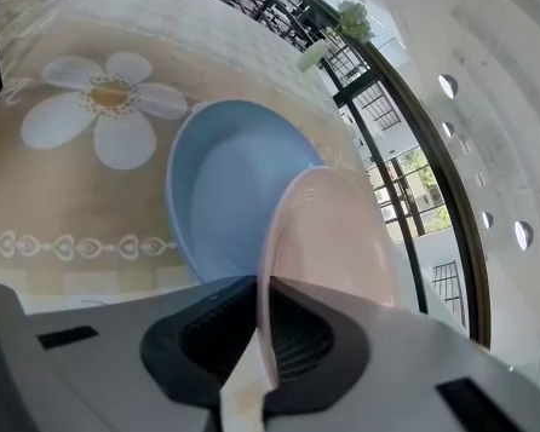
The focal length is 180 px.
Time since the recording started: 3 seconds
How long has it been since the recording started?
It has been 3 seconds since the recording started.
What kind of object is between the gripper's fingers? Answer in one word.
Plate
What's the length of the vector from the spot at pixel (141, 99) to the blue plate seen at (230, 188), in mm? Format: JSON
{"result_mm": 146}
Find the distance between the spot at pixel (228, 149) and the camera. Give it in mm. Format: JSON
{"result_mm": 201}
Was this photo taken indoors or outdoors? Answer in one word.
Indoors
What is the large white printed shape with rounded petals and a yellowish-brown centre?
A flower
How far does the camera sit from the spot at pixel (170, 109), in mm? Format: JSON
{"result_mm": 174}
